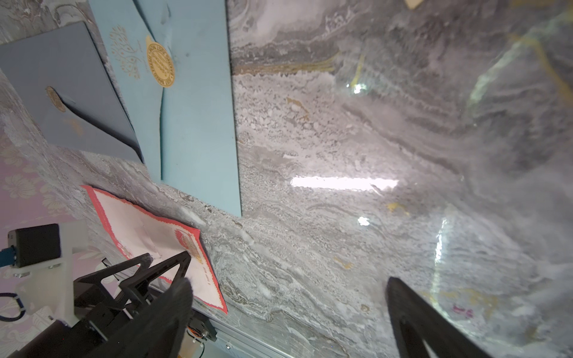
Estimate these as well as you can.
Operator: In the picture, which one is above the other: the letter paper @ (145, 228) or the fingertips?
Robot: the letter paper @ (145, 228)
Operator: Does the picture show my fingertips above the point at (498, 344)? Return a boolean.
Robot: true
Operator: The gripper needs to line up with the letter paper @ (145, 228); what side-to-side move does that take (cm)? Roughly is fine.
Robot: left by 21 cm
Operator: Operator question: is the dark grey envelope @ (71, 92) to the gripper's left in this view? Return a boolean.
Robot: true
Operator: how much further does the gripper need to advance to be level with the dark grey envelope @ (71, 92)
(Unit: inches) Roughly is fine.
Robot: about 6 in
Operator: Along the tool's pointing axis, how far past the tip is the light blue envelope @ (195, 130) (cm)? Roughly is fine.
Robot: about 9 cm
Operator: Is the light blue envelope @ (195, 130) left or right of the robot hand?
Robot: left
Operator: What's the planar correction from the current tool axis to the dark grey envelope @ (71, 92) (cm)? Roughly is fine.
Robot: left by 22 cm, then up by 7 cm
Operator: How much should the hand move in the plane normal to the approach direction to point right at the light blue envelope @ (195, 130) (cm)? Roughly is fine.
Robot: left by 7 cm, then up by 5 cm
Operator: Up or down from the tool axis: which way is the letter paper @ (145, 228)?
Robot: down
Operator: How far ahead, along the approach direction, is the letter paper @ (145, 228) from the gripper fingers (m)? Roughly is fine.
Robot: about 0.17 m
